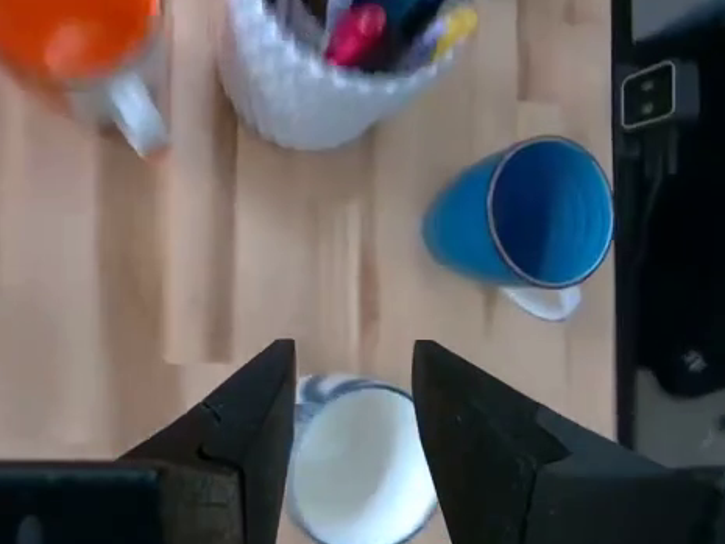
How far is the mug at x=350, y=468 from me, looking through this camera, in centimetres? 24.5
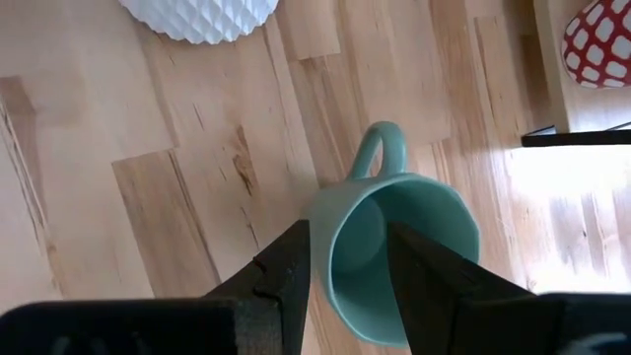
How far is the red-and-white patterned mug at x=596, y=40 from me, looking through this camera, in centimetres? 22.5
